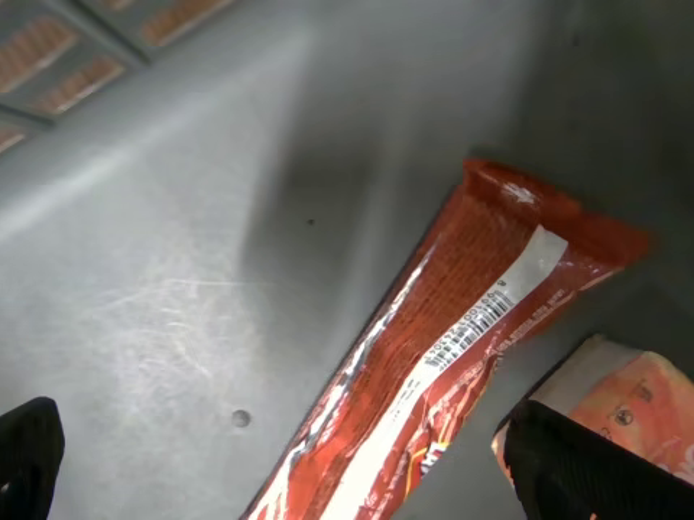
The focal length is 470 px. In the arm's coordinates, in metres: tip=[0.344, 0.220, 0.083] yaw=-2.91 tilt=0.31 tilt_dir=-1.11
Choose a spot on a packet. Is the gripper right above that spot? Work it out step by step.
Packet: pixel (516, 250)
Where the gripper would land: (291, 334)
Offset right in the image ~ 0.067 m
Offset up in the image ~ 0.030 m
Image right, in the arm's axes = (cos(yaw), sin(yaw)) = (cos(-2.91), sin(-2.91)) = (-0.973, -0.230)
Image up, in the arm's axes = (-sin(yaw), cos(yaw)) = (0.230, -0.973)
Move = offset right * image right + offset up * image up = 0.067 * (-0.973, -0.230) + 0.030 * (0.230, -0.973) = (-0.058, -0.045) m
Goal = tip + move = (0.344, 0.220) + (-0.058, -0.045) = (0.286, 0.175) m
Distance to move = sqrt((-0.058)**2 + (-0.045)**2) = 0.073 m
Lined up (within 0.02 m)? 0.073 >= 0.02, so no
